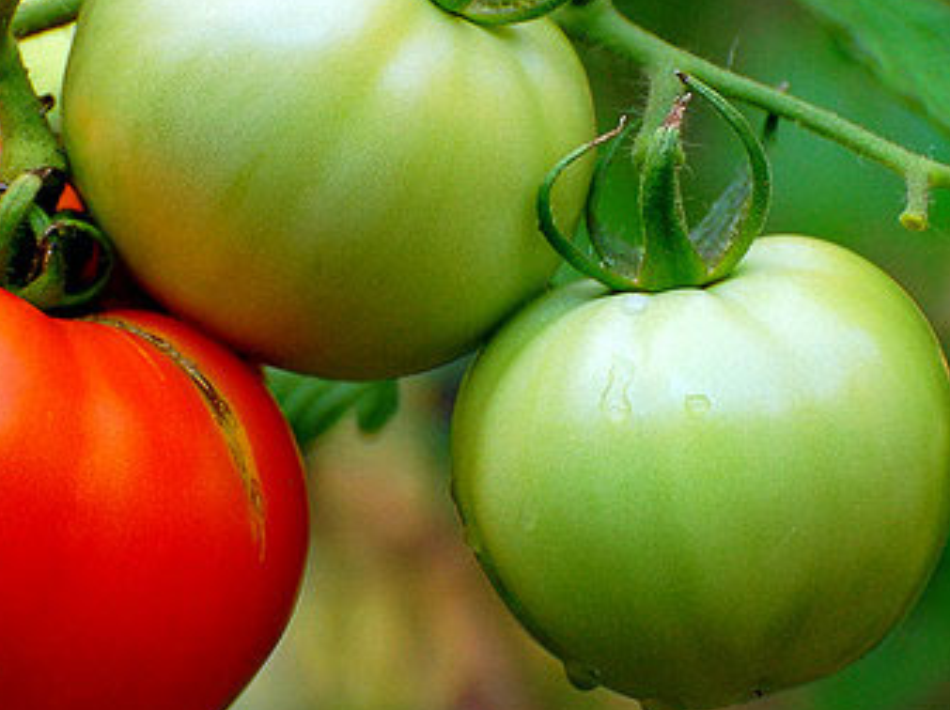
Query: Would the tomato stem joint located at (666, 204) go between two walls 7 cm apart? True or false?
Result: True
